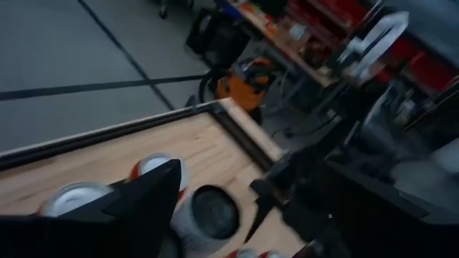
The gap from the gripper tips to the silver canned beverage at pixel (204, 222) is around 5 in.
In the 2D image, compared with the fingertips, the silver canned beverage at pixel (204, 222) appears lower.
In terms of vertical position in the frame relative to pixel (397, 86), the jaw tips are further down.
